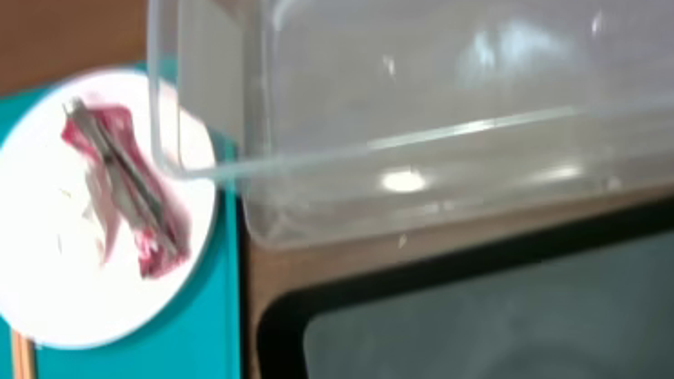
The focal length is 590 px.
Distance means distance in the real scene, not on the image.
Could you work out the distance between the point at (62, 147) and the point at (465, 135)? -> Around 31.2cm, point to point.
Could you work out the distance between the point at (309, 213) and the point at (456, 305)? -> Around 10.4cm, point to point.
Could you work out the distance between the point at (555, 316) and the point at (193, 55)? -> Around 23.6cm, point to point.
Depth reading at the point at (193, 55)? -> The depth is 32.6cm.
Could you figure out which of the point at (309, 213) and the point at (465, 135) is farther away? -> I'd go with the point at (309, 213).
Of the point at (555, 316) and the point at (97, 86), which sits deeper in the scene? -> It would be the point at (97, 86).
